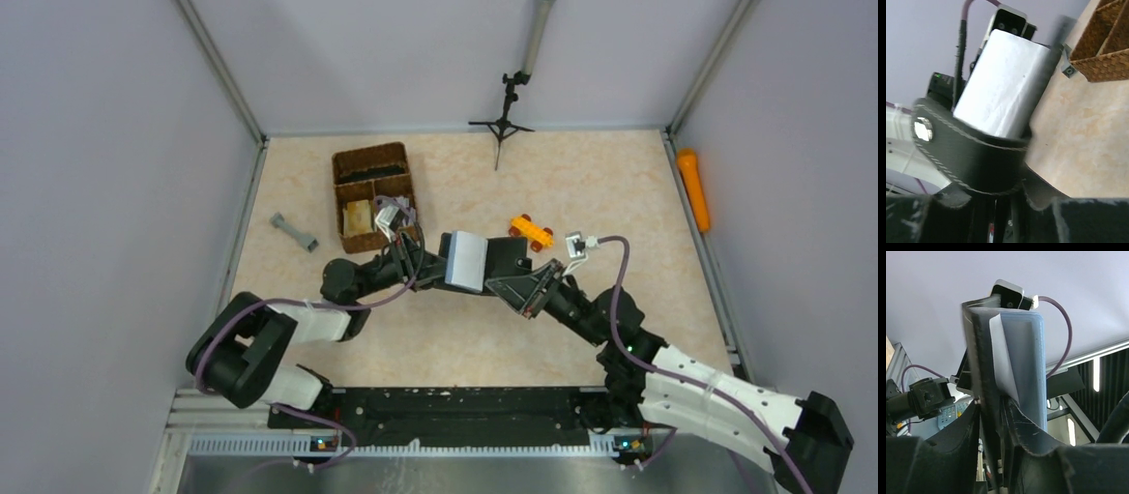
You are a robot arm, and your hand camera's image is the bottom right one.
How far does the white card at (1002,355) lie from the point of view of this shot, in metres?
0.128 metres

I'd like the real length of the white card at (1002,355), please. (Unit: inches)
1.8 inches

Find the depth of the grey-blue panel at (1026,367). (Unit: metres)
0.135 metres

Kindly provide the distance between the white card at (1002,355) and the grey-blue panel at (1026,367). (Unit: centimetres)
1.8 centimetres

